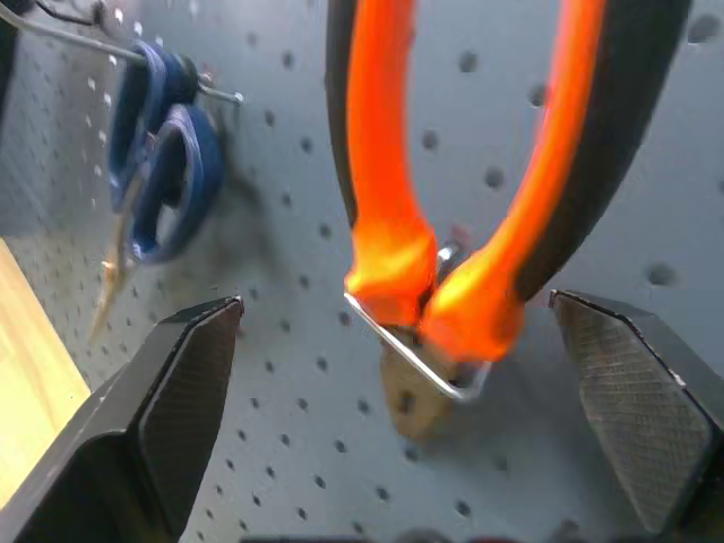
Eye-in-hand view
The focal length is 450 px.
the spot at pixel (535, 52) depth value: 11 centimetres
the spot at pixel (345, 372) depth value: 17 centimetres
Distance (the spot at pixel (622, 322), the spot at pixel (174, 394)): 8 centimetres
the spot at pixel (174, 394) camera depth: 7 centimetres
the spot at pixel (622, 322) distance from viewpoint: 8 centimetres
